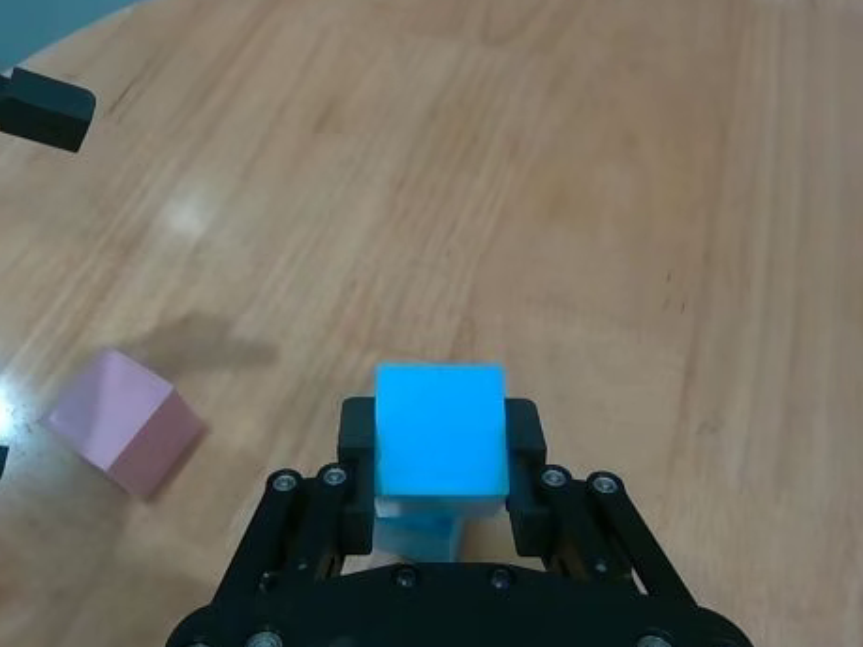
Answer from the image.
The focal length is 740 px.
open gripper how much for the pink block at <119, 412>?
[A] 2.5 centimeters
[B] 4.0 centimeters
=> [B]
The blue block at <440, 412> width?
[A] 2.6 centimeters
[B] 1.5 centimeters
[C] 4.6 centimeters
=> [A]
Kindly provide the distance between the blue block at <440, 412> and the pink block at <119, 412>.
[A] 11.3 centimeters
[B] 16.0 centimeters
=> [A]
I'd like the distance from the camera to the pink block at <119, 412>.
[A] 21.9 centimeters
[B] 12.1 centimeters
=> [A]
